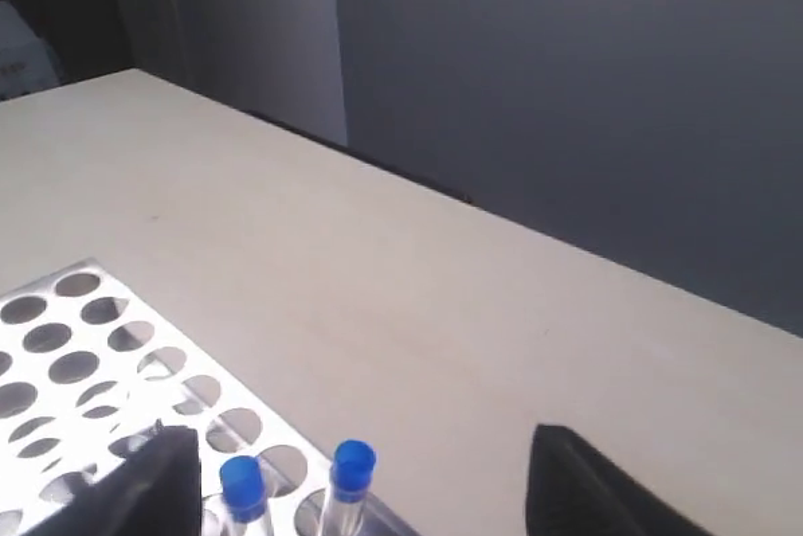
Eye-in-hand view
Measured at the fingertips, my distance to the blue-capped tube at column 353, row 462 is 7 centimeters.
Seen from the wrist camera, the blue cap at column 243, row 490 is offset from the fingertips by 3 centimeters to the left.
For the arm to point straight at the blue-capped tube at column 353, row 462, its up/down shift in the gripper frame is 4 centimeters down.
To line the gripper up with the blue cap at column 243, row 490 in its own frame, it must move 4 centimeters down.
